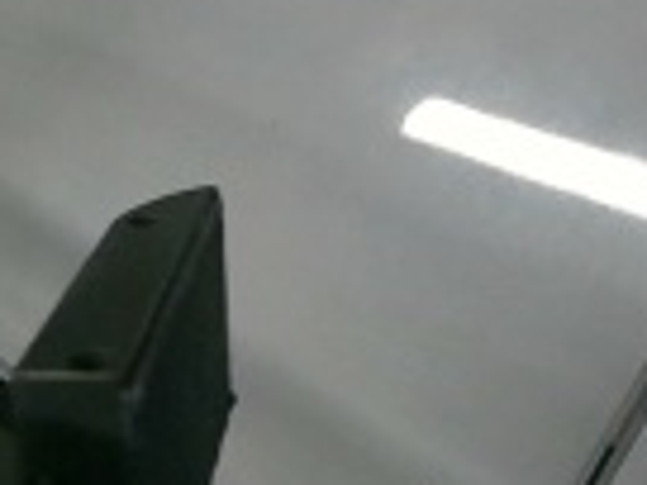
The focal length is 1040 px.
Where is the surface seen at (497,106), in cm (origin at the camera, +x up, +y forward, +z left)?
(2.2, 16.2, -2.8)

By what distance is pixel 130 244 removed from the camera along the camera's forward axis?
0.299 ft

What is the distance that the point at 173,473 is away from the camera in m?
0.082

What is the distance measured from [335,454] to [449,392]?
19 millimetres

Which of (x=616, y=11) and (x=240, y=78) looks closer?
(x=616, y=11)

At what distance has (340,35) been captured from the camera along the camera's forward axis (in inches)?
7.32

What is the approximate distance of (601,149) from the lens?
14.9cm

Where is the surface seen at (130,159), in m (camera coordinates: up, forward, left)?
(0.016, 0.197, 0.036)

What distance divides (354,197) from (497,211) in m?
0.025

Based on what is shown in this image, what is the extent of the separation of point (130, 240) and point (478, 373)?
2.58 inches

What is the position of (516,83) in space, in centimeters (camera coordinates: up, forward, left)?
(2.5, 16.2, -3.1)

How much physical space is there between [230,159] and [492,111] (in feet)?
0.161

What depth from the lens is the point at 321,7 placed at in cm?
19.2

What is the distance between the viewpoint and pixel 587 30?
0.160m

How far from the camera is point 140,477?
0.237 ft

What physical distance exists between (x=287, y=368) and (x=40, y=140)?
0.279ft

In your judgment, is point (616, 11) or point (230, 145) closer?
point (616, 11)

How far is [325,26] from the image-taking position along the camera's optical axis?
18.9 centimetres

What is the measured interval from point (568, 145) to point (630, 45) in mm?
19

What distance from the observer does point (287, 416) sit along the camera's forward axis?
0.153m
